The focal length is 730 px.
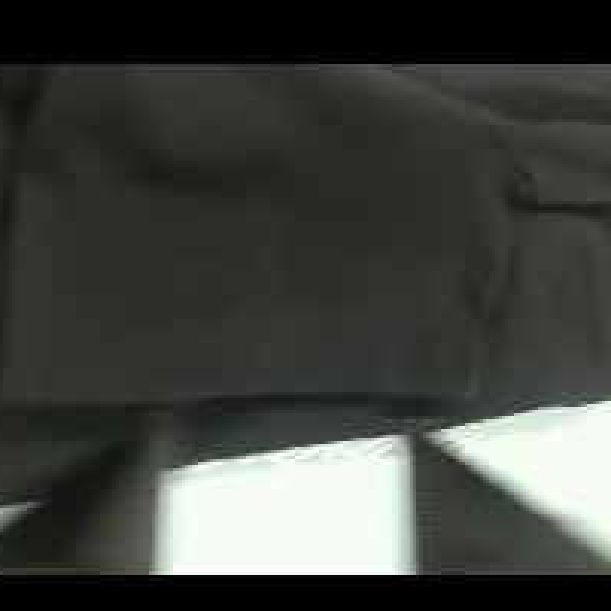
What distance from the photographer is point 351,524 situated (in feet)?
0.989

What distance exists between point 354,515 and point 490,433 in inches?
2.98

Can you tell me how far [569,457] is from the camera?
354 mm

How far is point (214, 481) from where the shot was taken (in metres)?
0.272

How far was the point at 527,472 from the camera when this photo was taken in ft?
1.122

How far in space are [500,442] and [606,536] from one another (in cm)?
9.2

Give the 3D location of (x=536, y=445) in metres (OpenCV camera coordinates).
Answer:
(0.109, 0.066, 0.344)

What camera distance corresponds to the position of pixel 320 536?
0.969 feet

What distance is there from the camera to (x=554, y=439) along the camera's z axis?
1.144 feet

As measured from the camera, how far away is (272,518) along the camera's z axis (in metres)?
0.285

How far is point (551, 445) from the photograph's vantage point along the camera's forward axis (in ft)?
1.142

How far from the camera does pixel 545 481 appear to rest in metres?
0.348

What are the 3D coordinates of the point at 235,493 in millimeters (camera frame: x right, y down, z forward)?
(-27, 72, 277)

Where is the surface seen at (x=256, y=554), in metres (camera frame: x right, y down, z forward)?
(-0.019, 0.098, 0.283)
